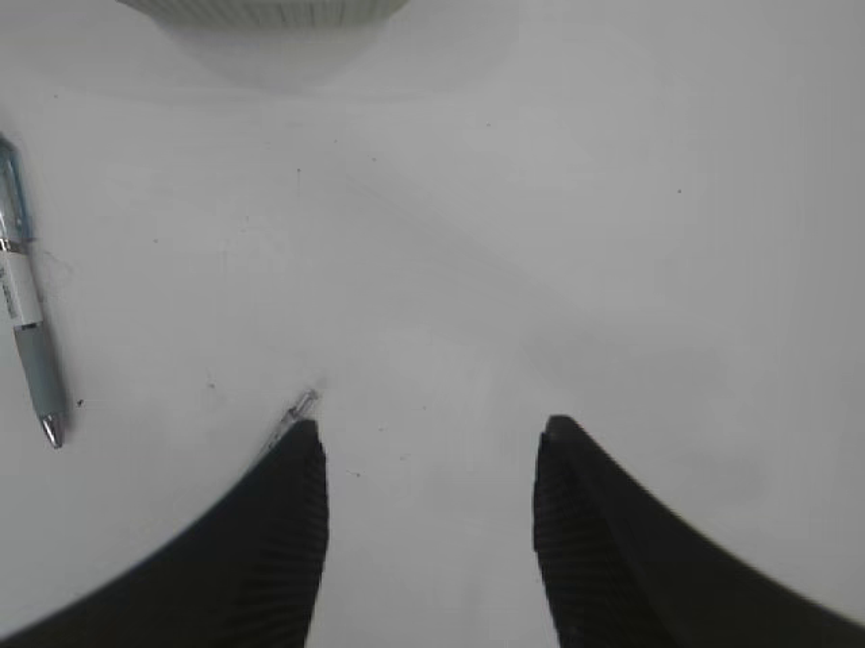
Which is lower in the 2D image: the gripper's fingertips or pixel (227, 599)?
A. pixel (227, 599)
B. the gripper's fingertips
A
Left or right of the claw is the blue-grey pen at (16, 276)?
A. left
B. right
A
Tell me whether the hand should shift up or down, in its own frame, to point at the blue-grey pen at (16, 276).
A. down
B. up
A
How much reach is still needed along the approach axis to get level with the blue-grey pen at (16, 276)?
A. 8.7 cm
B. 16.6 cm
B
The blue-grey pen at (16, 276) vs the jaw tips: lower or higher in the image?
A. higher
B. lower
A
